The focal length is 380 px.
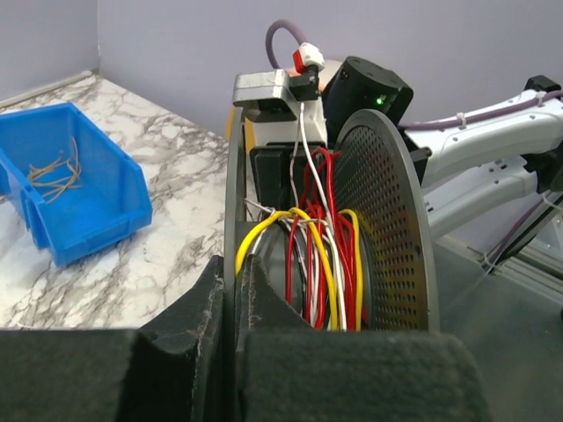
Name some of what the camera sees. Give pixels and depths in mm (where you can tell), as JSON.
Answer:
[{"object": "cables", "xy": [315, 264]}, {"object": "spool", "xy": [385, 220], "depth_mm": 157}]

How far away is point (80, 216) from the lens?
0.58m

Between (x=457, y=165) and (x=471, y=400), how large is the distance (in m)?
0.45

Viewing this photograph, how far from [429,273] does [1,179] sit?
62.5cm

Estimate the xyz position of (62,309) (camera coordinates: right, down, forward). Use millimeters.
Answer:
(-284, 129, 472)

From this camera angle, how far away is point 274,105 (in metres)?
0.28

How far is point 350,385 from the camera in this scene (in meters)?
0.03

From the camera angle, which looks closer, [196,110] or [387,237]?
[387,237]

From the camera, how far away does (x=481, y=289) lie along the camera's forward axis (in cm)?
76.7

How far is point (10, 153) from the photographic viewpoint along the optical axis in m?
0.57

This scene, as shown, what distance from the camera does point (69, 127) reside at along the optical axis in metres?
0.62

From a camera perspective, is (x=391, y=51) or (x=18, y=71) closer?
(x=391, y=51)

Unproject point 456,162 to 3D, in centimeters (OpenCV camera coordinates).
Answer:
(19.2, -5.4, 43.3)

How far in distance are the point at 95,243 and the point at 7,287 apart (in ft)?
0.39

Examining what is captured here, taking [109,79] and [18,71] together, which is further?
[109,79]

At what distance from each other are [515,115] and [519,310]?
18.78 inches

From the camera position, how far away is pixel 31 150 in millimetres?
592

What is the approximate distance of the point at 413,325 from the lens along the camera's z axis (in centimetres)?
13.1
